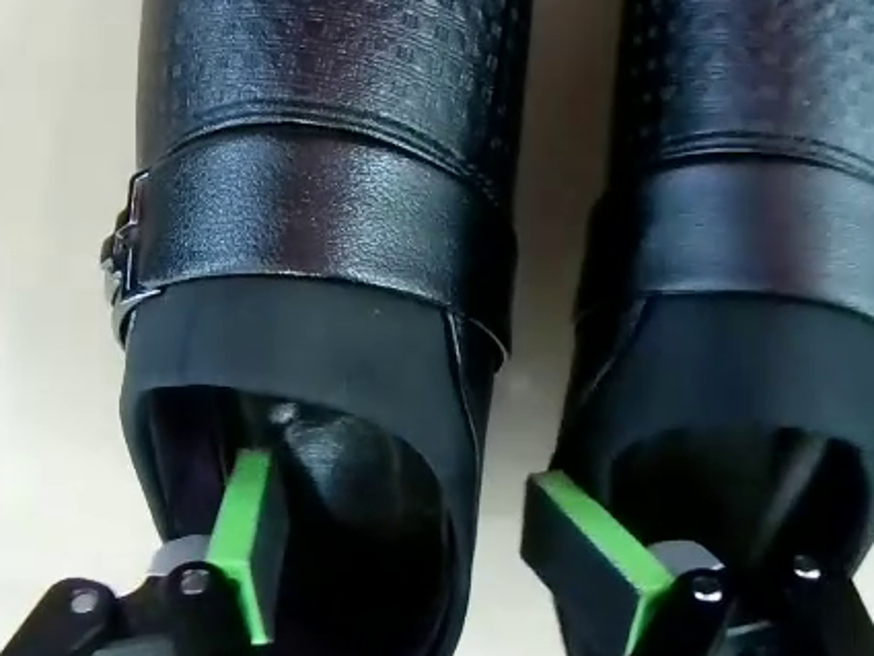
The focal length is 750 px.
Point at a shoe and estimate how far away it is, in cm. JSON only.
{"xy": [309, 253], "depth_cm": 10.9}
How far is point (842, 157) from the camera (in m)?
0.114
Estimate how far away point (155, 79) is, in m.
0.122
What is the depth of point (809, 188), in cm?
11.5
